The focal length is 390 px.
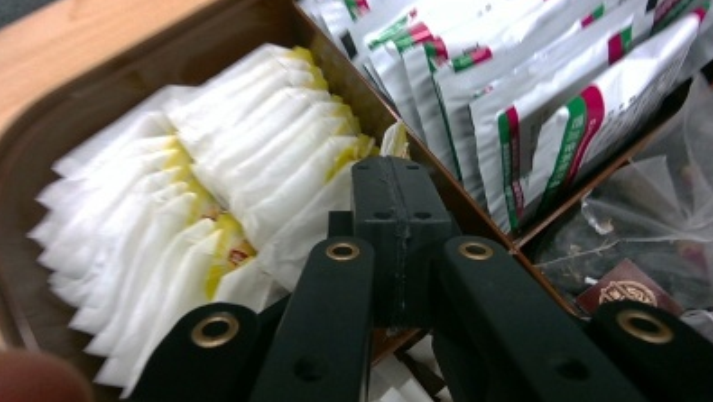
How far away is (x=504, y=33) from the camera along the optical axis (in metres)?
0.129

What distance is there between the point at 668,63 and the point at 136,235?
0.592ft

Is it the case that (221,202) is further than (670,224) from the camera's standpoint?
Yes

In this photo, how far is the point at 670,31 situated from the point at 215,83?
154 millimetres

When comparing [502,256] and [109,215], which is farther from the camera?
[109,215]

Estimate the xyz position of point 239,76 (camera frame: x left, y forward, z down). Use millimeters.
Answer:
(45, 151, -48)

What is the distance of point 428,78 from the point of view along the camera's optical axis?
0.135 meters

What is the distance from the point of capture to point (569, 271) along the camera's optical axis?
0.125 metres

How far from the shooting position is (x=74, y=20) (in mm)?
216

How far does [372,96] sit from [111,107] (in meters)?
0.094

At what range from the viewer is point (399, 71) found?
0.138 metres

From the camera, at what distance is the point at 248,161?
5.46 inches

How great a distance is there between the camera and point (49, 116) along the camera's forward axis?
0.128m

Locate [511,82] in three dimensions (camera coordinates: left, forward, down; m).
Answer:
(-0.049, 0.123, -0.038)

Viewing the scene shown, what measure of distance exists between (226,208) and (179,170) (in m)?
0.023

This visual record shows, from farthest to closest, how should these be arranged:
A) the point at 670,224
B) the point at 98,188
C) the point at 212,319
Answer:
1. the point at 98,188
2. the point at 670,224
3. the point at 212,319

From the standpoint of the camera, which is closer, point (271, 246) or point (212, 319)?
point (212, 319)

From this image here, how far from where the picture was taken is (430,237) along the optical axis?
0.287ft

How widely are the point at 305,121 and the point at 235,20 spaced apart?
0.154 feet

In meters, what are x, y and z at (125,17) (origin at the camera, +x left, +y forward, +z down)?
(0.129, 0.217, -0.102)

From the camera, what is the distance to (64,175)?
0.137 meters

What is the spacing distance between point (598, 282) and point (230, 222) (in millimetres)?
124

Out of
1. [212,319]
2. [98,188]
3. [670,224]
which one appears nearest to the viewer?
[212,319]
